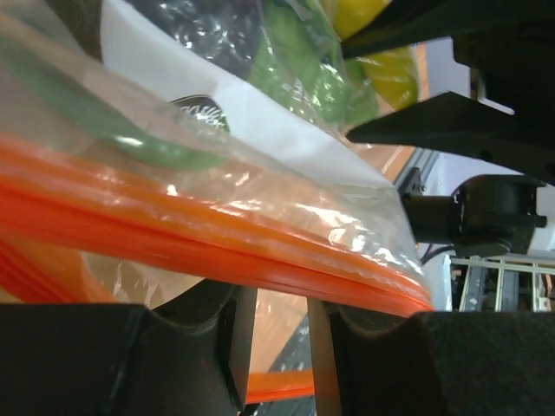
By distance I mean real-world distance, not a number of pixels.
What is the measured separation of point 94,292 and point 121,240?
3.00 inches

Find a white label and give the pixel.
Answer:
(261, 113)

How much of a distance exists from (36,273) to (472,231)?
1.280 feet

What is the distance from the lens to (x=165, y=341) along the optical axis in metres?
0.044

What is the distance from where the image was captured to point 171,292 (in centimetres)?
15.7

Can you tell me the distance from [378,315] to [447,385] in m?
0.049

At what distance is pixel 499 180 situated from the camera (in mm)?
372

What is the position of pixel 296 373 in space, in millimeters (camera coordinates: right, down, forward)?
(10, 123, 256)

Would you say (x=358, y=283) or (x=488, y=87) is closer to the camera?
(x=358, y=283)

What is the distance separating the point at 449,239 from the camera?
0.398m

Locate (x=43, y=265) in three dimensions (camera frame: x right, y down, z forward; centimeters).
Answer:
(-7.8, 1.8, 10.9)

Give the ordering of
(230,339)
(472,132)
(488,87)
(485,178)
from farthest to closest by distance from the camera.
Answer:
(485,178)
(488,87)
(472,132)
(230,339)

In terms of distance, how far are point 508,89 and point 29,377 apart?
0.771 feet

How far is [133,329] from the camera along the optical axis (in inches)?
1.39

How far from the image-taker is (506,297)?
4163 millimetres

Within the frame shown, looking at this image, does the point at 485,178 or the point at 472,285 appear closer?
the point at 485,178

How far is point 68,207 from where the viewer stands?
0.212 feet

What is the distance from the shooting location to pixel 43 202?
0.206 feet
